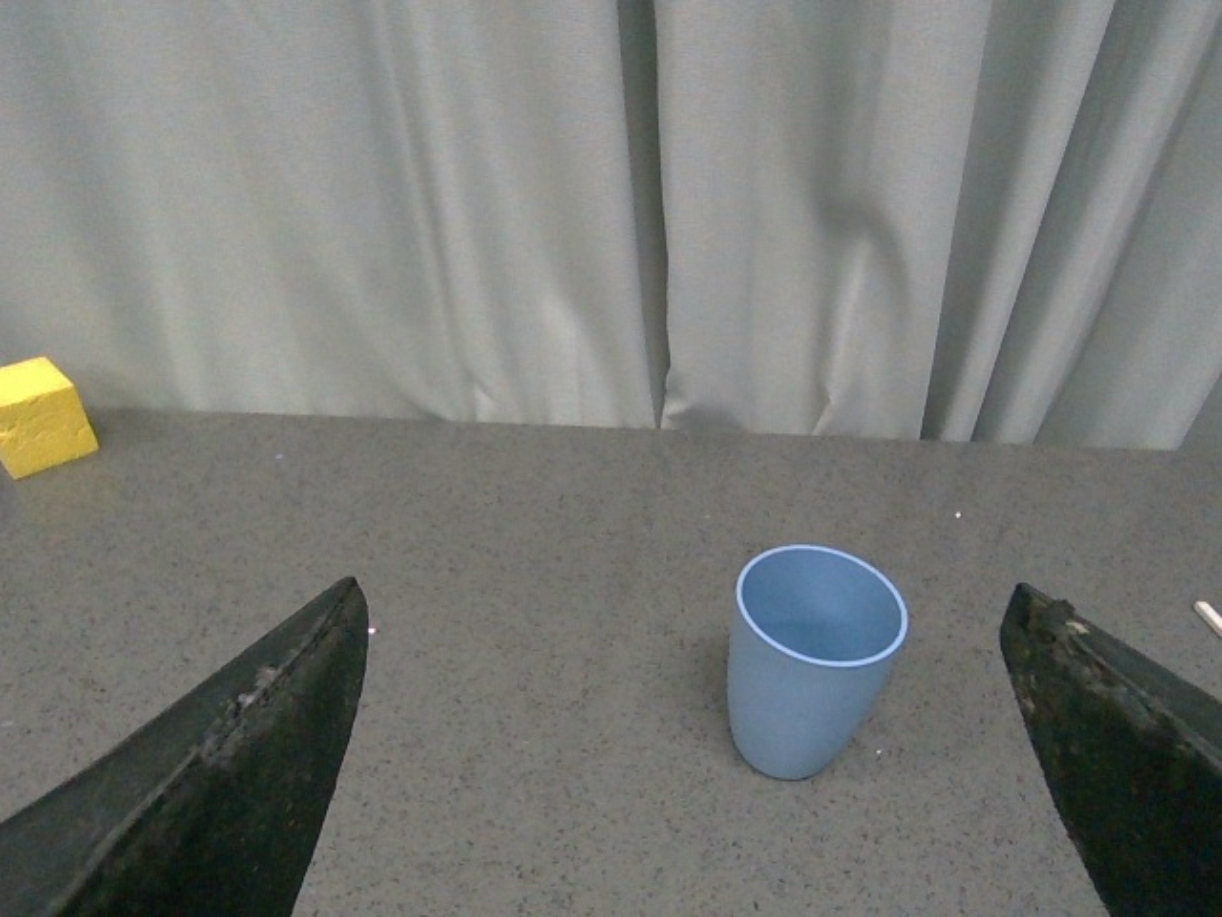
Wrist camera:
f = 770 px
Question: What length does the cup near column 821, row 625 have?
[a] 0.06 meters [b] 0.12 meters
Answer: [b]

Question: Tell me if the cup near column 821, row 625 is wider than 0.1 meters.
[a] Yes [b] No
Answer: [b]

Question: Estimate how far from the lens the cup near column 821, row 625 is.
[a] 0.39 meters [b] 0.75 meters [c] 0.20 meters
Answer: [a]

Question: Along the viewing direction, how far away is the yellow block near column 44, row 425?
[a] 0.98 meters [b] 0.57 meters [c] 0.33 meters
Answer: [b]

